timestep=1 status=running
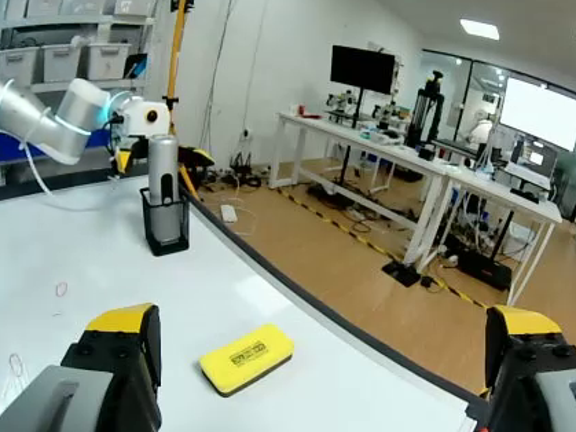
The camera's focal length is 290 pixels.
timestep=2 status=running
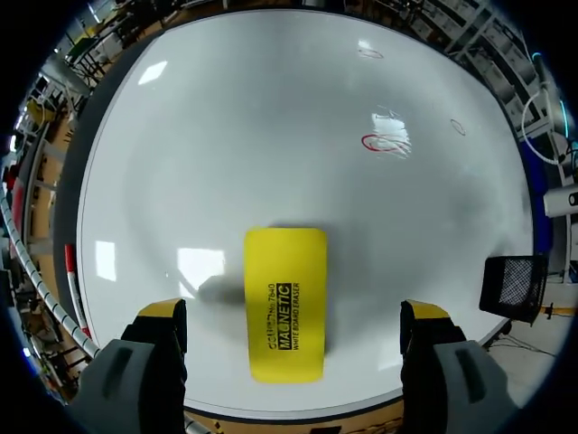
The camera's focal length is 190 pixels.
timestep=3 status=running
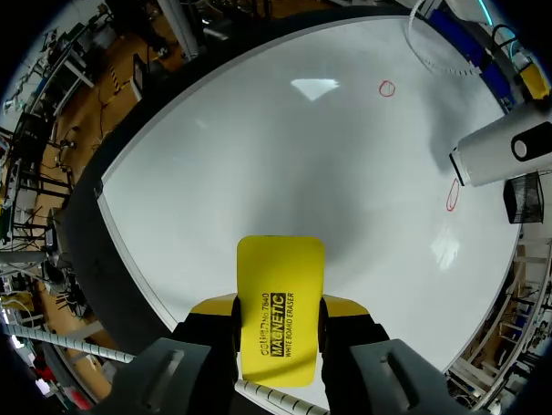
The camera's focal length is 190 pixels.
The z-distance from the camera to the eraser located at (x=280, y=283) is 9 cm.
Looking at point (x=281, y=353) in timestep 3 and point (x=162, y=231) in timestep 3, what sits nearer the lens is point (x=281, y=353) in timestep 3.
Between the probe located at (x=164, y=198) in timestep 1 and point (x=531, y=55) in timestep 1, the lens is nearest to the probe located at (x=164, y=198) in timestep 1.
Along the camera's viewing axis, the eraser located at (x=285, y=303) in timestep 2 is 10 cm out.
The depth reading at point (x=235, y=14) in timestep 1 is 227 cm.
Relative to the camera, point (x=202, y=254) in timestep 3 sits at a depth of 17 cm.
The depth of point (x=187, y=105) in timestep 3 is 19 cm.
